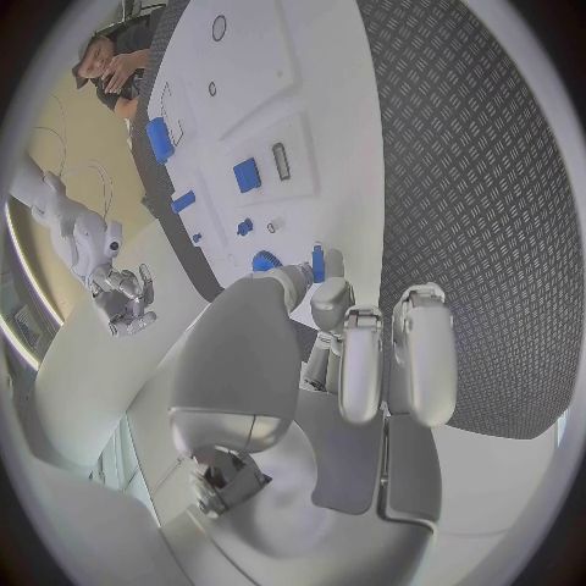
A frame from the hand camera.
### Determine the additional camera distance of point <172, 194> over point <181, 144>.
Approximately 8.2 cm.

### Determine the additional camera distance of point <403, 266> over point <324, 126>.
Approximately 3.0 cm.

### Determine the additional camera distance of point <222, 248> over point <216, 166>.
Approximately 10.3 cm.

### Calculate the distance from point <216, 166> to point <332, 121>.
Approximately 14.7 cm.

